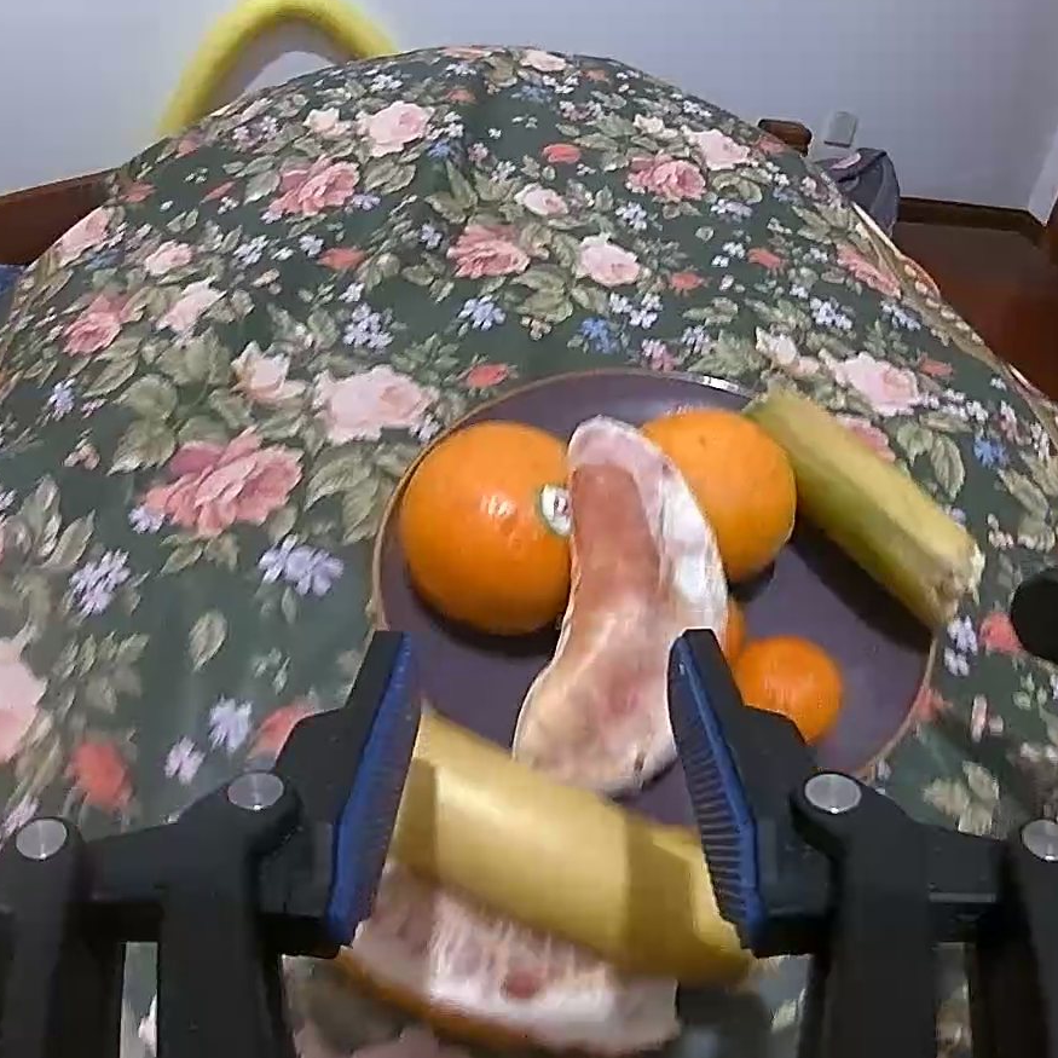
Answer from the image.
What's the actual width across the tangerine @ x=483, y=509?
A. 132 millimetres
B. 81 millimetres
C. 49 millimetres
C.

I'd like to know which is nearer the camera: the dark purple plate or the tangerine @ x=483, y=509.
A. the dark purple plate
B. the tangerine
B.

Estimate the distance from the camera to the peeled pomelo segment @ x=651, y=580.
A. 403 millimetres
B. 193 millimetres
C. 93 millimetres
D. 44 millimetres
B.

